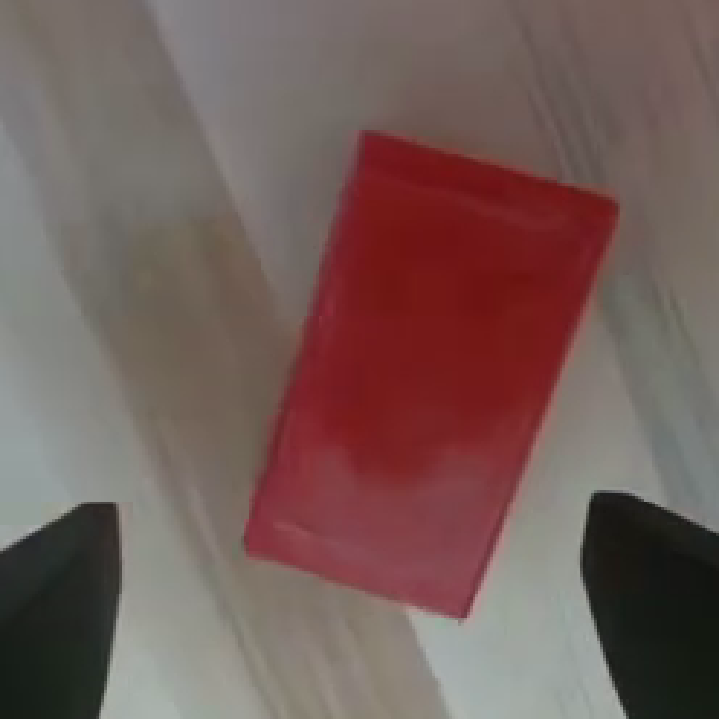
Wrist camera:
- how far away is the flat red rectangle from the camera in this shot
No need to be exact. Tell me briefly.
- Maybe 5 inches.
- i wonder if the flat red rectangle is wider than 0.8 inches
(Y/N)
- Y.
